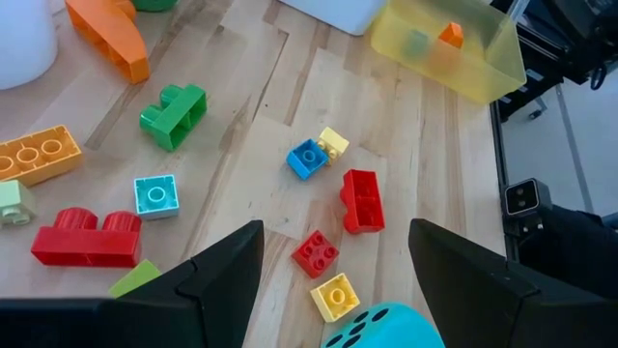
The width across the green block at (168,121) works out to four centimetres.
Given the red two-stud plastic block at (71,245) and the green block at (168,121), the farther one from the lens is the green block.
A grasp on the red two-stud plastic block at (71,245) requires a jaw opening of about four centimetres.
The actual length of the green block at (168,121) is close to seven centimetres.
The blue block at (157,204) is at a depth of twenty-six centimetres.
